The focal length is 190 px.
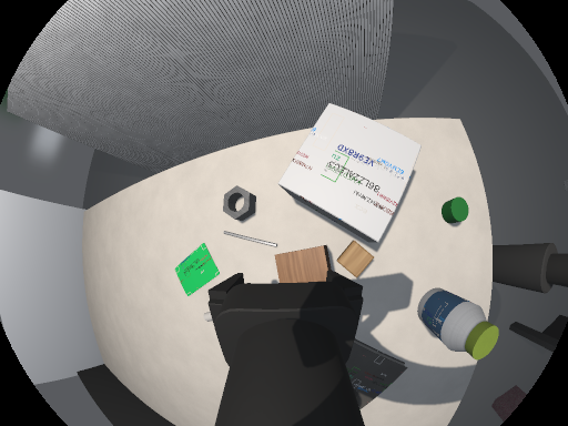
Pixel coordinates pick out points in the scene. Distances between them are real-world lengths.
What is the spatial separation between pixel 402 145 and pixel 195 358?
43.7cm

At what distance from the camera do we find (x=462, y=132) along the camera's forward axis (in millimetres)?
174

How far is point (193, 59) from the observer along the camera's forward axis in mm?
346

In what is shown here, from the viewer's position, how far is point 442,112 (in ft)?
2.658

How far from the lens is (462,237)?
0.163 m

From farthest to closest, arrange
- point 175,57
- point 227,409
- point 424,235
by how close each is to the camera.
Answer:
point 175,57
point 424,235
point 227,409

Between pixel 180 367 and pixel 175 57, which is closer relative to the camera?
pixel 180 367

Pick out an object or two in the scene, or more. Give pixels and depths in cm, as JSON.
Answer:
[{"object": "card", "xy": [196, 270], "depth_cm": 26.2}, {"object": "cylinder", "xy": [455, 210], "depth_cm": 15.2}, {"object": "bottle", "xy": [455, 320], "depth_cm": 9.4}, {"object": "block", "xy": [303, 265], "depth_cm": 17.2}, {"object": "nut", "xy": [232, 203], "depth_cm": 25.0}, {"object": "box", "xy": [352, 171], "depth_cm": 16.1}]

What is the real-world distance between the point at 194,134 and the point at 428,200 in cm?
83.3

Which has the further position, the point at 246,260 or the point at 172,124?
the point at 172,124

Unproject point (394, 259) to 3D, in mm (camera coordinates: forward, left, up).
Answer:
(189, -128, -53)

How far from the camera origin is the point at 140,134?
604 millimetres

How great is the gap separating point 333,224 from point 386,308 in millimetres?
124

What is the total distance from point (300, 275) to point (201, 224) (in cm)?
17.9

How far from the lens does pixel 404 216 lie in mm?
192

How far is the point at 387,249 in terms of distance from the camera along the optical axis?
0.193 meters

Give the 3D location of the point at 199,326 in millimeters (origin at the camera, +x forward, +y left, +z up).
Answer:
(249, 139, -186)

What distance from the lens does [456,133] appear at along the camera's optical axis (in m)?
0.178
